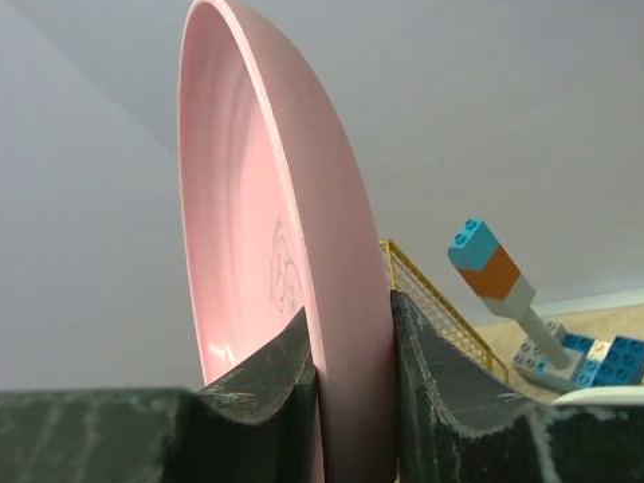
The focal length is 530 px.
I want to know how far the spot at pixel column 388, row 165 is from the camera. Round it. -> ~0.61 m.
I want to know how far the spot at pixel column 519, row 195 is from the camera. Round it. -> ~0.55 m.
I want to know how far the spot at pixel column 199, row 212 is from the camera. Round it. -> ~0.26 m.
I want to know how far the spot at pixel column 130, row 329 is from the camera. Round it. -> ~0.67 m.
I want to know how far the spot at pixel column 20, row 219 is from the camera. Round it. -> ~0.62 m.
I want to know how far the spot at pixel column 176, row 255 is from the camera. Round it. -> ~0.73 m.
